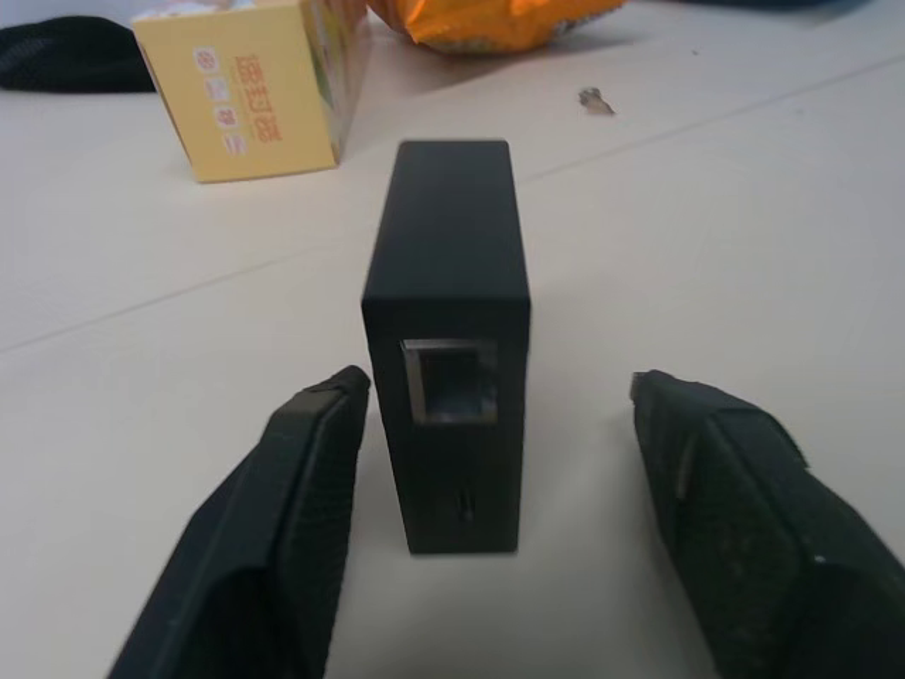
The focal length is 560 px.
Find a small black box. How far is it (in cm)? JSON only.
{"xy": [447, 300], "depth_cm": 6.3}
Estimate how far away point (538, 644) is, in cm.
7.7
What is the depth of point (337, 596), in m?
0.081
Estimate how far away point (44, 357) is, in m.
0.135
